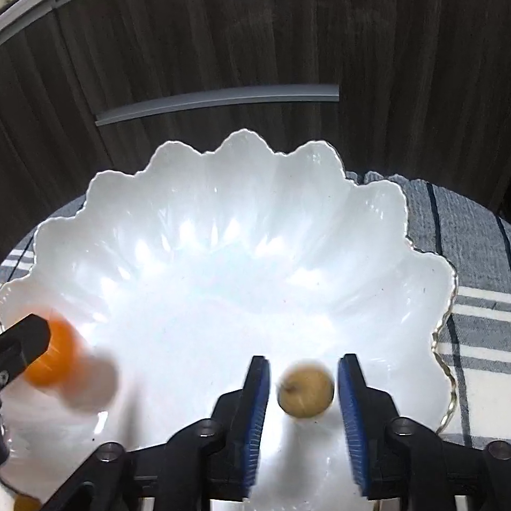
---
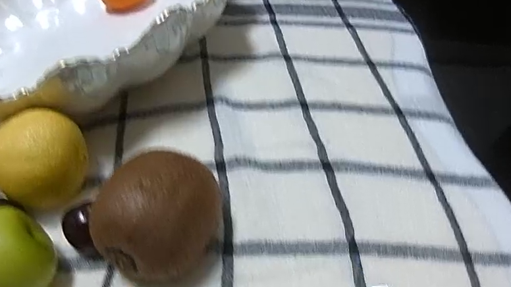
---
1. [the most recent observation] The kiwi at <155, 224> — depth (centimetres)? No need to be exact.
About 16 centimetres
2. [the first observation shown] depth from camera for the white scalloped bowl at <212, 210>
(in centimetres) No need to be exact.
About 24 centimetres
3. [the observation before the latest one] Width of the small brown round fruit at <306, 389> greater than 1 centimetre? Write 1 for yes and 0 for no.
1
